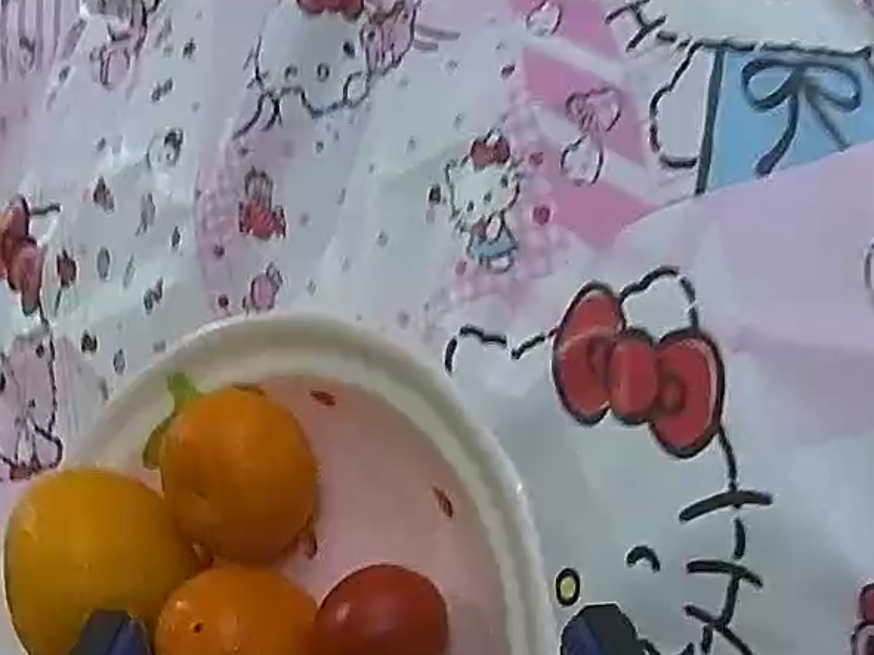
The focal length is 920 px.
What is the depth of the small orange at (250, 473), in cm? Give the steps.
Actual size ≈ 4.1 cm
Opposite edges: (165, 492), (315, 460)
Size in the image = √((315 − 165)² + (492 − 460)²) = 153 px
Distance = focal length × actual size ÷ size in the image = 920 × 4.1 ÷ 153 = 24.7 cm
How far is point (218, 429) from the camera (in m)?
0.234
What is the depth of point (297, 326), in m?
0.238
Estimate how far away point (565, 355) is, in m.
0.200
